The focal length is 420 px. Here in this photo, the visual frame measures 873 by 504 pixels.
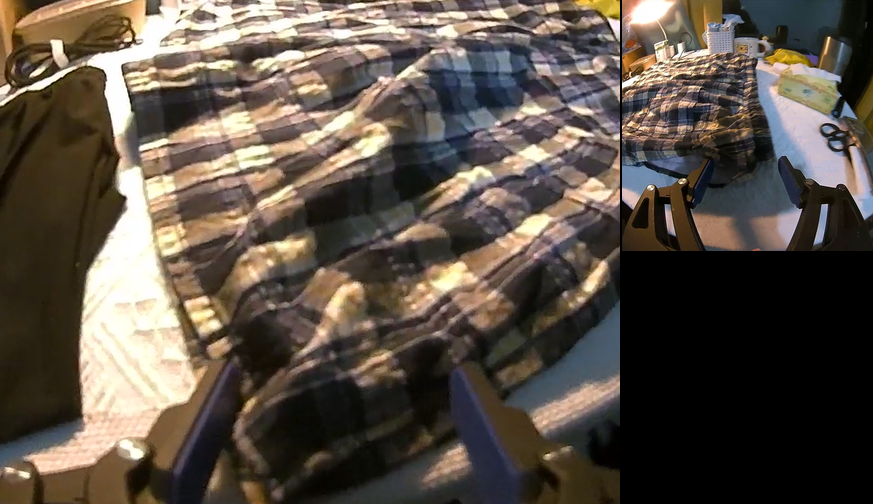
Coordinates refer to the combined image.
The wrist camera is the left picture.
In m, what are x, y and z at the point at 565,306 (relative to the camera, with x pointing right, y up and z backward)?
(0.087, -0.018, -0.123)

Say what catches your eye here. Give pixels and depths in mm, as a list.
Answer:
- plaid pants [413, 167]: 180 mm
- white table [127, 330]: 140 mm

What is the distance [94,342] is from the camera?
0.14 m

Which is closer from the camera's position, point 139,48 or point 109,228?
point 109,228

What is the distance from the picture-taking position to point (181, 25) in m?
0.35

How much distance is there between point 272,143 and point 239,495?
0.16 meters

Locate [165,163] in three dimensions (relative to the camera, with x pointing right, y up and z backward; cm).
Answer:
(-7.3, 4.4, -19.9)

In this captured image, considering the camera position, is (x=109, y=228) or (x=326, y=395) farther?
(x=109, y=228)

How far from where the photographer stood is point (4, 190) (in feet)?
0.57

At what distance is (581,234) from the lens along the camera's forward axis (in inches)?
5.40

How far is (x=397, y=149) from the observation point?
178 millimetres

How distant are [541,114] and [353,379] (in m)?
0.22

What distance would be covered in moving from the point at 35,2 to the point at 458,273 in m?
0.65

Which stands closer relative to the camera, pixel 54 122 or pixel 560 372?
pixel 560 372

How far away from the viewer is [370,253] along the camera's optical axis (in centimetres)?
14.2

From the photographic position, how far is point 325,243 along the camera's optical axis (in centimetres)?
15.1

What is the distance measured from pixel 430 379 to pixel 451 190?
3.71 inches

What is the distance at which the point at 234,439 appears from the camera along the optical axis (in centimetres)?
10.3
